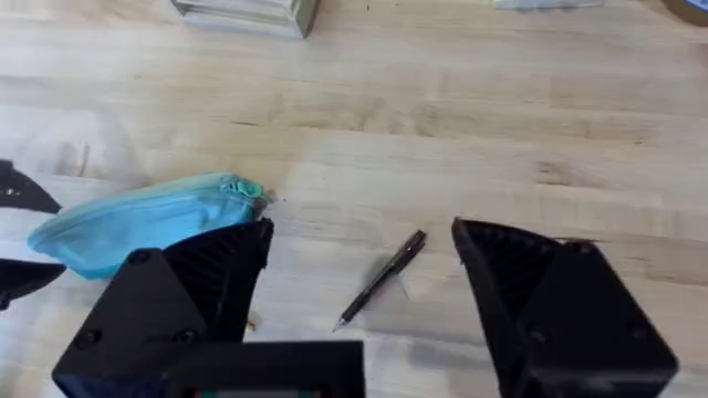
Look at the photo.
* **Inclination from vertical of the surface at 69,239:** 35 deg
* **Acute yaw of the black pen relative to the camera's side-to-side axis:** 47 deg
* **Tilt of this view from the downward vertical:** 15 deg
